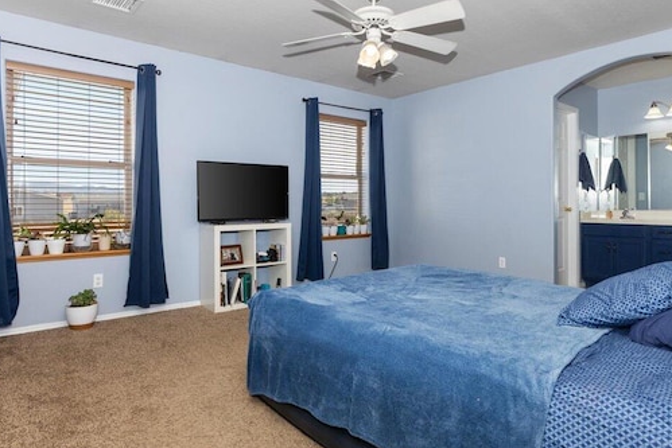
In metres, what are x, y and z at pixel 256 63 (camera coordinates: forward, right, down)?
(4.77, -0.84, -1.70)

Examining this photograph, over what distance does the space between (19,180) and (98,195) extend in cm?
59

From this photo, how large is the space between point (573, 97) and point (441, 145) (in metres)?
1.64

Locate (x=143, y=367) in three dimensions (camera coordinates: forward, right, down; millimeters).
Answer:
(2946, -1220, 911)

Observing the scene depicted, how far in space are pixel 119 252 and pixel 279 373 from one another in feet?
8.57

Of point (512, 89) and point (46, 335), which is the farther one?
point (512, 89)

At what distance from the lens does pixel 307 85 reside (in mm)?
5399

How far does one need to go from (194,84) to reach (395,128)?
2.81m

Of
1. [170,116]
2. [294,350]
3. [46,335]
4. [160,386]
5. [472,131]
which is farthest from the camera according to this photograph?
[472,131]

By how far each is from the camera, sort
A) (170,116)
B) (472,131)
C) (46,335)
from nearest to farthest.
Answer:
(46,335)
(170,116)
(472,131)

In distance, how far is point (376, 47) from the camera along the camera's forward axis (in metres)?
2.73

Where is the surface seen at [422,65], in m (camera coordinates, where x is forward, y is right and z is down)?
(4.71, 0.92, -1.69)

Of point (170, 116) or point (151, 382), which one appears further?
point (170, 116)

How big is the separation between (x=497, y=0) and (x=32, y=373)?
13.0 feet

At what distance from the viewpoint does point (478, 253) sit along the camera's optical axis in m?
5.25

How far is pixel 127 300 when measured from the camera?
162 inches

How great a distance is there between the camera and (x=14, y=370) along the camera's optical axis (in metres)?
2.89

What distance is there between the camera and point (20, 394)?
8.34 feet

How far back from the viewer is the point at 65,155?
3945 millimetres

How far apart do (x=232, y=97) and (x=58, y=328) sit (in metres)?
2.69

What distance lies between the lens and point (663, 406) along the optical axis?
3.66 ft

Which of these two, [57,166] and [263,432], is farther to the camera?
[57,166]

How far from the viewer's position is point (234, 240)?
4850 mm
